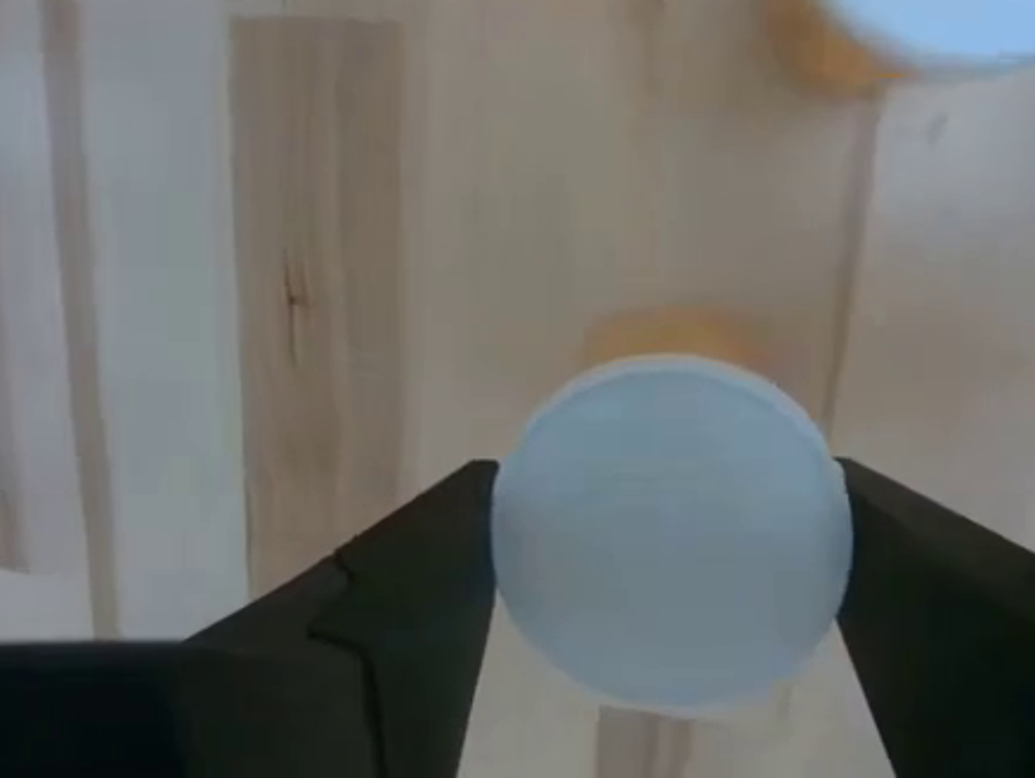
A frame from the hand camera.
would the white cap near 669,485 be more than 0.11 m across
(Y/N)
N
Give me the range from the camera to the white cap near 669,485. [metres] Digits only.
0.094
